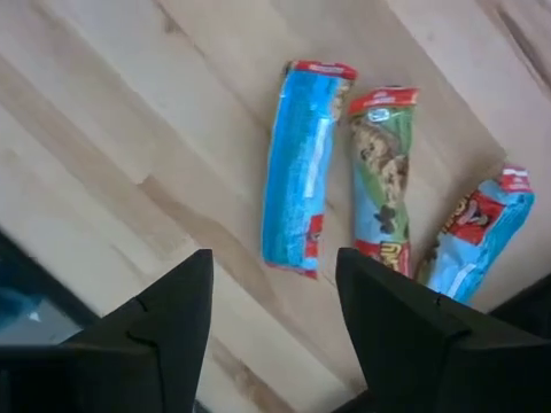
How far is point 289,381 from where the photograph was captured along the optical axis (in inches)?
10.87

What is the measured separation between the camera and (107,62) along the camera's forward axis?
8.32 inches

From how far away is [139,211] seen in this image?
23.9 centimetres

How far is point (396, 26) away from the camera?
20.4 centimetres

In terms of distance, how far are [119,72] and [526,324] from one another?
286mm

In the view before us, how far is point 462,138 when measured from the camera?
221 mm

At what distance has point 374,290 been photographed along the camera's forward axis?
8.5cm

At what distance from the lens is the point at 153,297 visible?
2.84 inches

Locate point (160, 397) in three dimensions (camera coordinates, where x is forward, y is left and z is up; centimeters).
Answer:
(5.8, 1.8, -3.0)

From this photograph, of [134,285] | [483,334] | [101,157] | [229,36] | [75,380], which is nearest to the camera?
[75,380]

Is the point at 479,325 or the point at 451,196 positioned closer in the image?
the point at 479,325

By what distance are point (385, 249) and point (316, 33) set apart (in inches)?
4.98

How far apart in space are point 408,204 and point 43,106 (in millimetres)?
232

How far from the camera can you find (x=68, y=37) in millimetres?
207

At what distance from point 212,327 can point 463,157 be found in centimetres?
19.5

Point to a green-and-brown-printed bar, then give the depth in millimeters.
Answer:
[385,172], 207 millimeters

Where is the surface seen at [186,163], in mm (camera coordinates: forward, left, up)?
(229, 56, 27)

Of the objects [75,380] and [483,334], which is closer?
[75,380]
